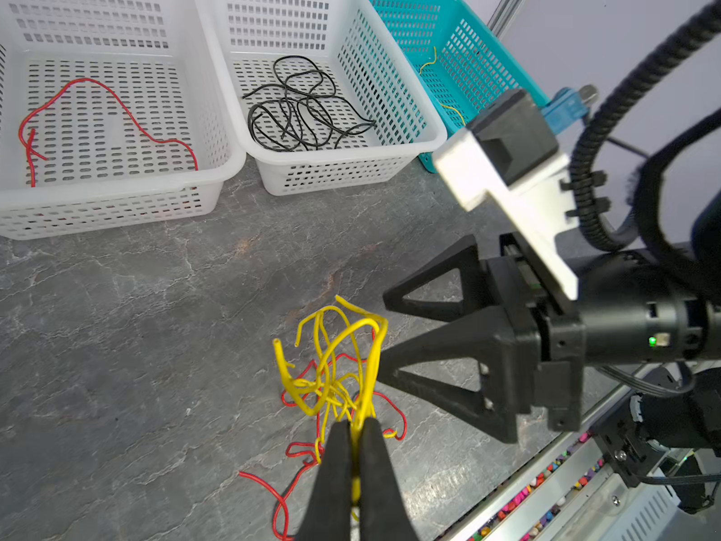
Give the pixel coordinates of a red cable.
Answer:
(85, 80)

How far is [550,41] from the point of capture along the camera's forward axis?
0.690m

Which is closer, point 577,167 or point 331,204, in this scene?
point 577,167

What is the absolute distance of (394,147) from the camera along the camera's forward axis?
356 mm

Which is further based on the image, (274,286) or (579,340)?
(274,286)

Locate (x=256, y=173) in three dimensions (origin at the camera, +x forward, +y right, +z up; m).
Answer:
(0.413, -0.143, 0.125)

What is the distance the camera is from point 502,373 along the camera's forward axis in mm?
140

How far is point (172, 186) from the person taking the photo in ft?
0.837

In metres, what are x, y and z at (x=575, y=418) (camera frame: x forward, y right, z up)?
(0.149, 0.101, -0.065)

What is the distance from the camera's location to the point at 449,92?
661mm

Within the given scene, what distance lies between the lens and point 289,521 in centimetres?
27.1

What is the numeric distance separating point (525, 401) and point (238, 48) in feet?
1.915

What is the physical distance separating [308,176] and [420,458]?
0.320 m

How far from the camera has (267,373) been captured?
0.315 metres

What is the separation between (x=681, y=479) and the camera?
1.268ft

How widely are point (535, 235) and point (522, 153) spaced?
3.4cm

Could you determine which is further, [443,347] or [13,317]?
[13,317]

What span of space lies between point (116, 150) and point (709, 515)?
0.858 metres
